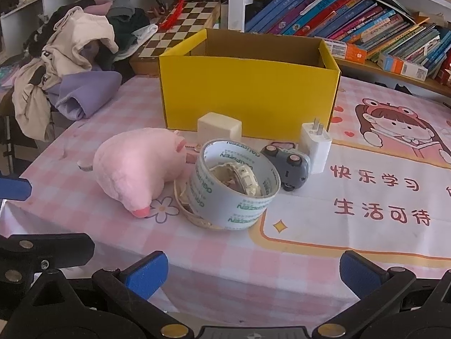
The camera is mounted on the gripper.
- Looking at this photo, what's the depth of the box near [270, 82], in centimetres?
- About 31.9 centimetres
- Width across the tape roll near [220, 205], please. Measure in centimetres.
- About 7.2 centimetres
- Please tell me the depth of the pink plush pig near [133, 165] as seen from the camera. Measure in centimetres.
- About 23.6 centimetres
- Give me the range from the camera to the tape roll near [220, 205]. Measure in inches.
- About 9.0 inches
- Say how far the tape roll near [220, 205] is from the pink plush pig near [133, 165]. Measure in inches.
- About 3.7 inches
